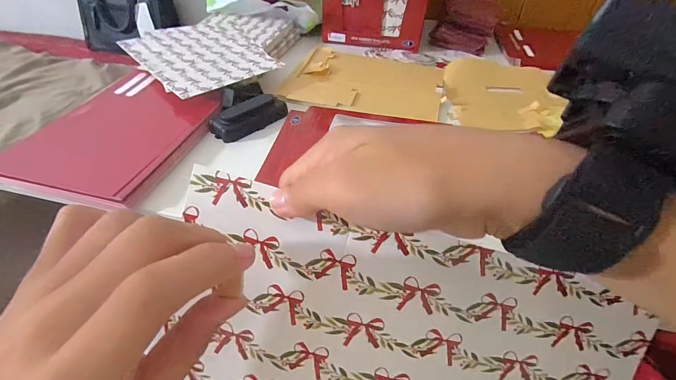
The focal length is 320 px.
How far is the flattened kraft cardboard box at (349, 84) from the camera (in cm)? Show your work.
Edge pixels: (284, 80), (439, 105)
True size ≈ 26.1 cm
Size in the image = √((439 − 284)² + (105 − 80)²) = 157 px
Depth = focal length × true size / size in the image = 320 × 26.1 / 157 = 53.2 cm
